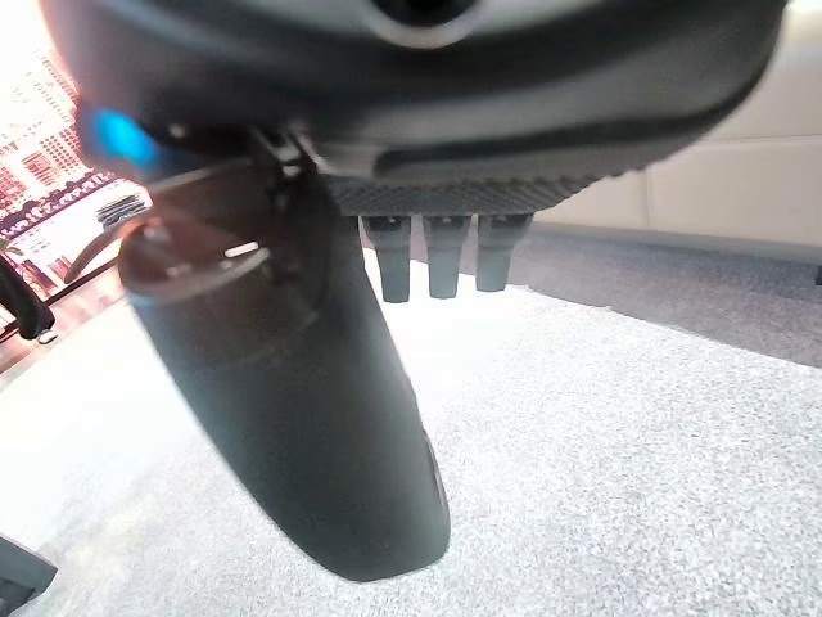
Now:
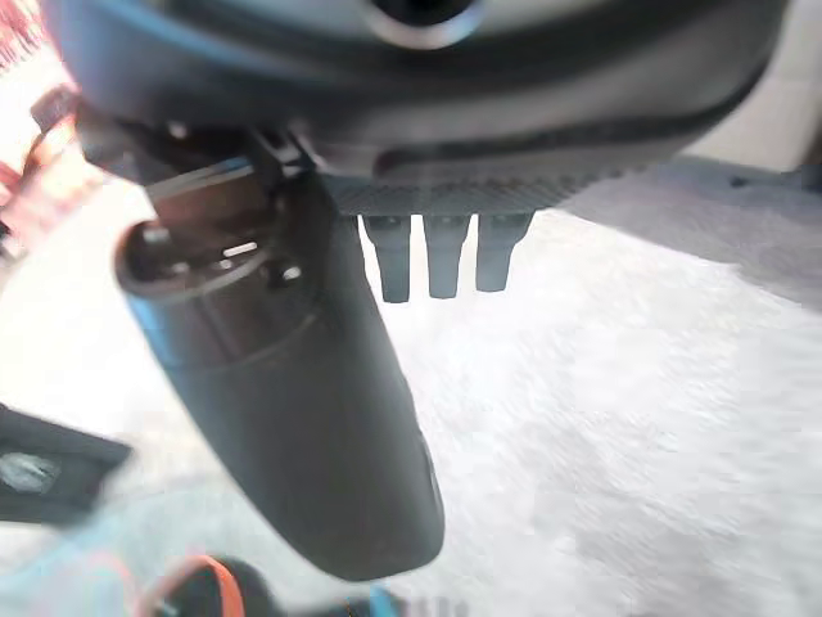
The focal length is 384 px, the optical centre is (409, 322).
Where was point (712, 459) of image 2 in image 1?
out of view
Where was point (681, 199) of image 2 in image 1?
[787, 286]
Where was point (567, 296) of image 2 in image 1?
[652, 403]
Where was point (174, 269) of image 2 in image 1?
on the gripper
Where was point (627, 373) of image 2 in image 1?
[779, 524]
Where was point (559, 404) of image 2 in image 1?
[670, 574]
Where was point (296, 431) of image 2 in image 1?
on the gripper
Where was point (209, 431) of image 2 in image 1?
on the gripper
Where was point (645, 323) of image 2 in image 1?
[787, 443]
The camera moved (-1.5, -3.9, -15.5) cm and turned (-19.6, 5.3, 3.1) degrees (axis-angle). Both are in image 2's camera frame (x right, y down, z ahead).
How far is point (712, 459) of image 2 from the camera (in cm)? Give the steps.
Match in image 1: out of view, so can't triangulate
Depth ≈ 47.5 cm
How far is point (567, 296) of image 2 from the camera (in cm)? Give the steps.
Match in image 1: (652, 403)
Lens distortion: small
Without the rotation = (652, 403) rotated by (19.6, -5.3, -3.1) degrees = (604, 258)
Parallax in y = 258 - 296 = -38 px
Pixels from centre = 258 - 322 = -64 px
Depth = (focal length × move down - pixels from centre × move ahead) / parallax = (384 × (-3.9) - (-64) × (-15.5)) / (-38) = (-1497.6 - 992) / (-38) = -2489.6 / (-38) = 65.5 cm
